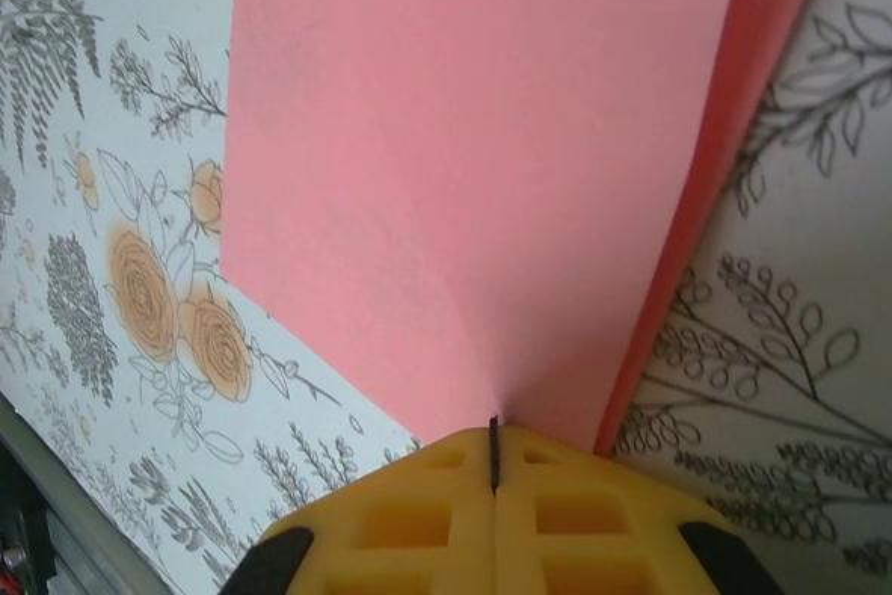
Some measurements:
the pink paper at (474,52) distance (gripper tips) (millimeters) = 62
